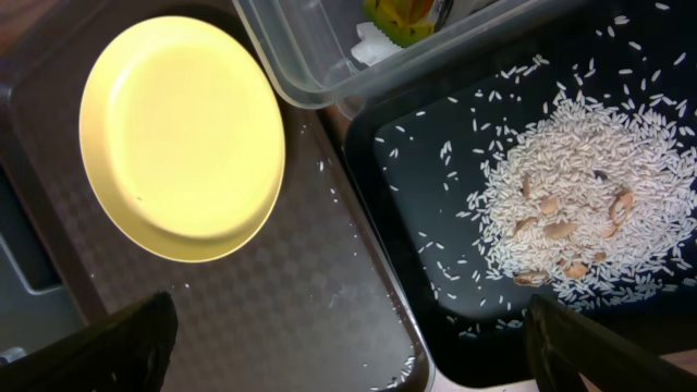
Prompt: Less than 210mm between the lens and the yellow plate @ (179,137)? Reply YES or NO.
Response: NO

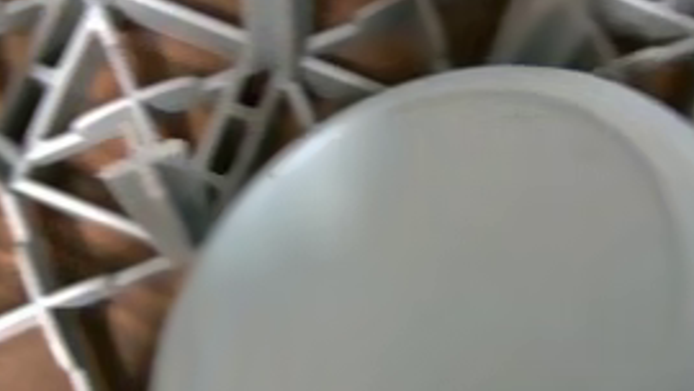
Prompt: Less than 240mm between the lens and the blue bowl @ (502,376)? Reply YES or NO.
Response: YES

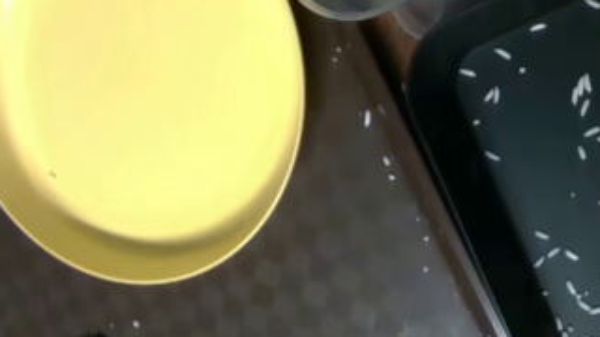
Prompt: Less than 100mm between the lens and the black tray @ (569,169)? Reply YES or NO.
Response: NO

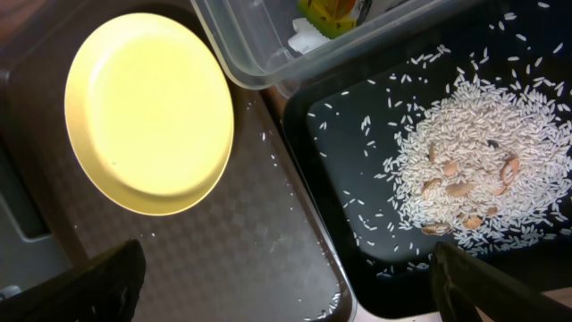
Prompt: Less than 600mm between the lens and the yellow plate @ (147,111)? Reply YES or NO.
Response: YES

